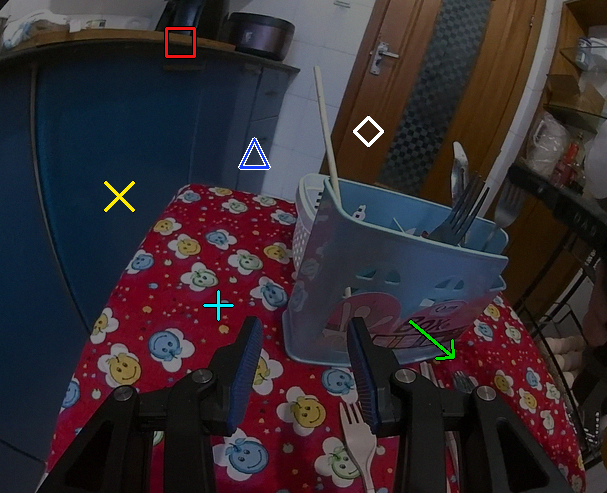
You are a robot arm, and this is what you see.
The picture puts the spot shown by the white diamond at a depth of 1270 mm.
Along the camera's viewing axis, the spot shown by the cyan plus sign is 245 mm out.
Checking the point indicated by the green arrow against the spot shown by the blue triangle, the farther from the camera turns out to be the spot shown by the blue triangle.
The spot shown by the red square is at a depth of 407 mm.
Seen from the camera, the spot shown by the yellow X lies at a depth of 482 mm.
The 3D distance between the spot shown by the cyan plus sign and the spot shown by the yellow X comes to 426 mm.
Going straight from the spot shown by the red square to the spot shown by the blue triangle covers 823 mm.
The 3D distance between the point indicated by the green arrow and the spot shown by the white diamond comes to 1243 mm.
